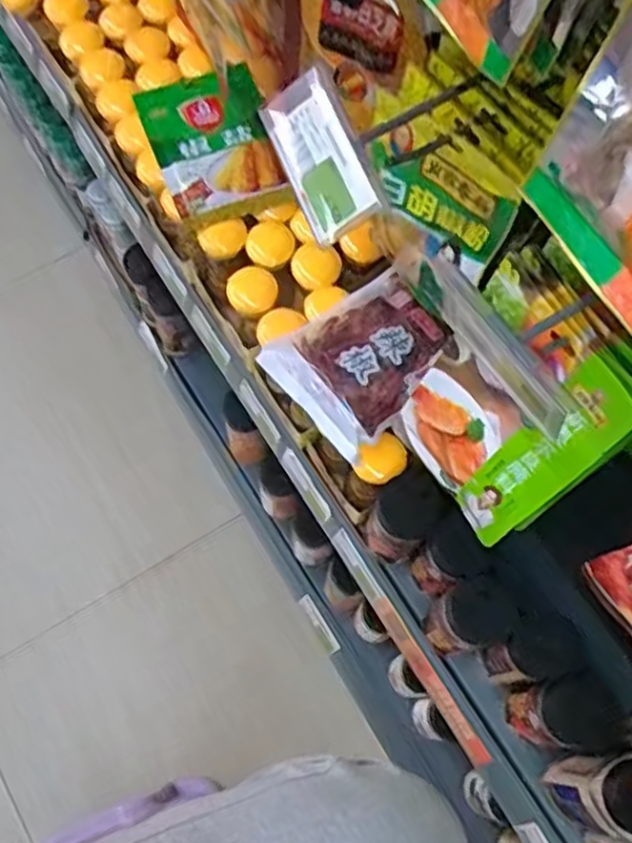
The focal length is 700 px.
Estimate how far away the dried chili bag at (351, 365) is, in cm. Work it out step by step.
Endpoints: (301, 408), (418, 301)
Real span ≈ 14.1 cm
Apparent span = √((418 − 301)² + (408 − 301)²) = 159 px
Distance = focal length × real span ÷ apparent span = 700 × 14.1 ÷ 159 = 62.1 cm
